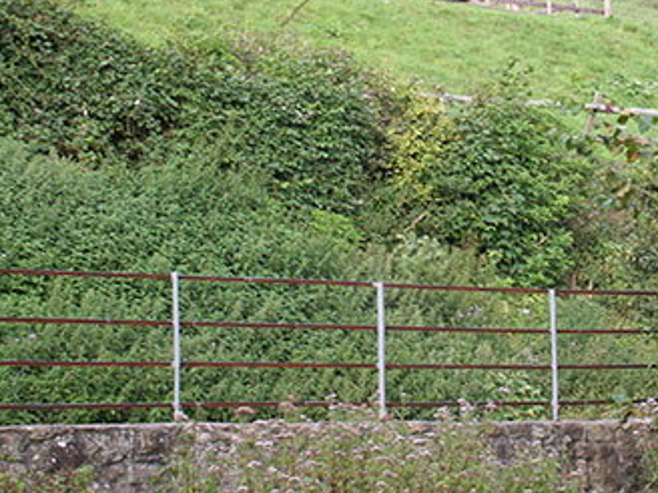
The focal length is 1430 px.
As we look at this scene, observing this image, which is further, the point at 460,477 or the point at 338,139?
the point at 338,139

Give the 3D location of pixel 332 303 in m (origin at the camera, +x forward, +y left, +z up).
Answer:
(13.25, -0.04, -0.52)

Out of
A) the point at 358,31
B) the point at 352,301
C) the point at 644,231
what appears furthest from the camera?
the point at 358,31

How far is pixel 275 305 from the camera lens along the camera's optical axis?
12.9 meters

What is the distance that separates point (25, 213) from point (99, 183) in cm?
117

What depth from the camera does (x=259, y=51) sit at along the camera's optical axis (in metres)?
18.1

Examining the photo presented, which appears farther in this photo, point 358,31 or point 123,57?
point 358,31

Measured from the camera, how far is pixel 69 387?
10745 millimetres

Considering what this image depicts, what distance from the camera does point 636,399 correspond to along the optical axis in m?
10.2

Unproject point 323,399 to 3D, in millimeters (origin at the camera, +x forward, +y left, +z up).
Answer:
(11115, 29, -1176)

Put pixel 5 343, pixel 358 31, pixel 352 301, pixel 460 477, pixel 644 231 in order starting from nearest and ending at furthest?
pixel 460 477
pixel 5 343
pixel 352 301
pixel 644 231
pixel 358 31

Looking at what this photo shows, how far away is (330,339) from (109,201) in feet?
10.3

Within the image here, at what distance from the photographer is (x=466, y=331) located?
11.8 meters

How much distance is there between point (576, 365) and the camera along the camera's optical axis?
11.6 m

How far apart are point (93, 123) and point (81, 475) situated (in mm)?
8191

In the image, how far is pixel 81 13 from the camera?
1999 cm

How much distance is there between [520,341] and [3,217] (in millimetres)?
4876

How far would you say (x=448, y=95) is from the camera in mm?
19109

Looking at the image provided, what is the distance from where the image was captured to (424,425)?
30.9 ft

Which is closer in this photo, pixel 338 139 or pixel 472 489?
pixel 472 489

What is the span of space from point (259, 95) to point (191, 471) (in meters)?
9.60

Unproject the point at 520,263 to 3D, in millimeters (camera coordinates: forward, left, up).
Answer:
(16209, -2185, -199)

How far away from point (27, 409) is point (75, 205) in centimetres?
385
